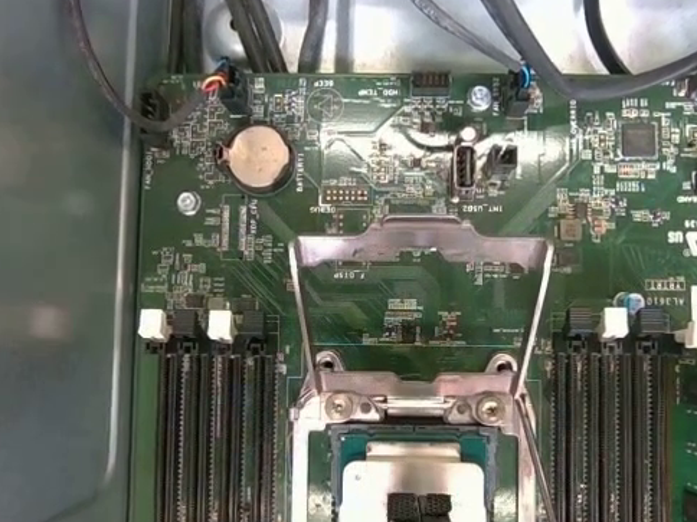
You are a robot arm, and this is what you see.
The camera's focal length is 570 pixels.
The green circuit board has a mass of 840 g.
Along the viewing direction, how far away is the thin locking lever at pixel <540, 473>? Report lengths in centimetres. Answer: It's roughly 16.9 centimetres from the lens.
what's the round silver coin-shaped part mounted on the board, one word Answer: Battery
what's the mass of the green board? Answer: The green board has a mass of 840 g.
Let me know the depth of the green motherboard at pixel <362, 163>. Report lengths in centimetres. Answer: Close to 18.8 centimetres.
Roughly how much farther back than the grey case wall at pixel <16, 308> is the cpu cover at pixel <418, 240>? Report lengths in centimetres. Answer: About 4.3 centimetres further away.
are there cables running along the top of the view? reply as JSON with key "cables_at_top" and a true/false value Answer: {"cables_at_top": true}
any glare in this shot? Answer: Yes, there are bright reflections on the upper part of the board and on the metal case.
